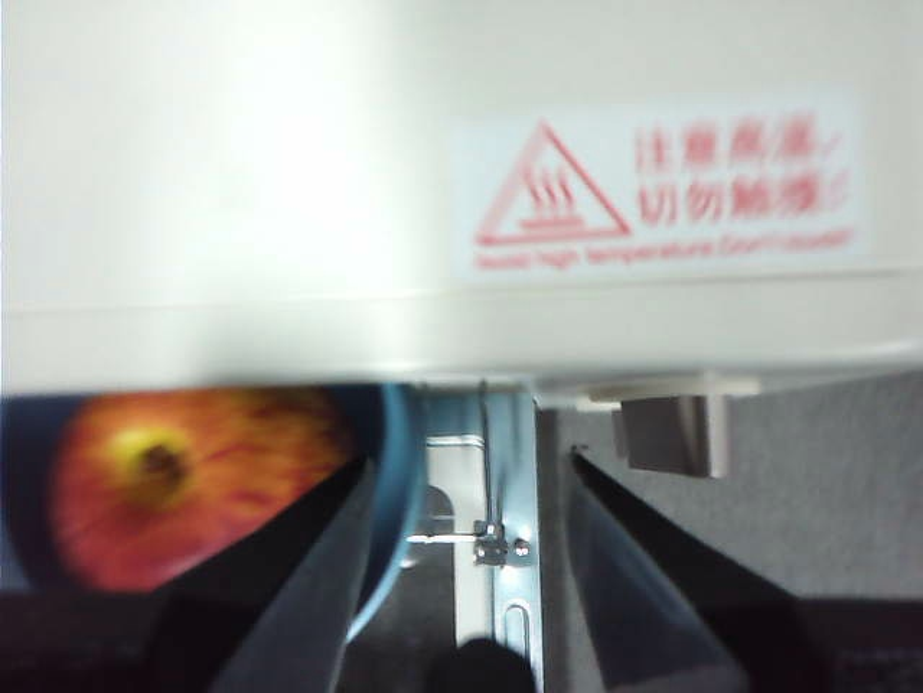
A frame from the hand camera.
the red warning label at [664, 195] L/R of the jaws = Right
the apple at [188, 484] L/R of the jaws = Left
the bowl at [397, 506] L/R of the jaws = Left
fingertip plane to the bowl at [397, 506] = 2.9 centimeters
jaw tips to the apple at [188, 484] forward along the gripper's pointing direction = 1.8 centimeters
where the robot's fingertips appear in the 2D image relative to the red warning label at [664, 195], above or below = Below
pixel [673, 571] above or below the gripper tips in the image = Below
